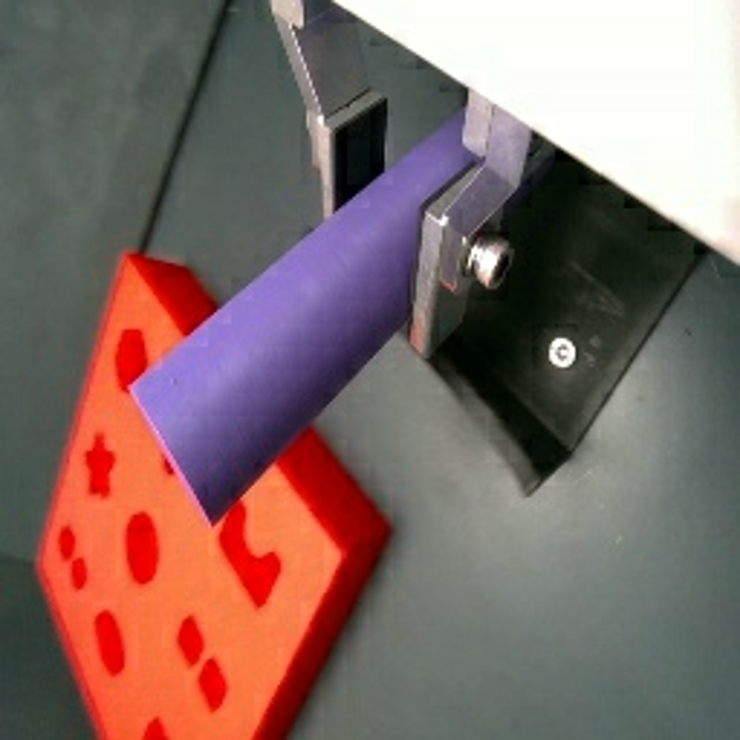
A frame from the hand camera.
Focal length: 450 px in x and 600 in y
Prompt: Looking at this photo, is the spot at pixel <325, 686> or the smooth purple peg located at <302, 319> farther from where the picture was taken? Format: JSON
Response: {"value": "spot at pixel <325, 686>"}

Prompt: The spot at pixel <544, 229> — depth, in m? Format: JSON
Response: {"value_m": 0.208}

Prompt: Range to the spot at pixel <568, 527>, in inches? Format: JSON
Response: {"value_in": 8.2}

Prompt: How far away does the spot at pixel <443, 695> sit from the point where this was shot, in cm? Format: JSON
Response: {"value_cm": 23.8}

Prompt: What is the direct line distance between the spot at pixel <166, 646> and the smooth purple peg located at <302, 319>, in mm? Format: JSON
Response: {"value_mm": 239}

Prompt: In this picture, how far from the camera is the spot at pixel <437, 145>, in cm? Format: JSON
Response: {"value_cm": 15.9}

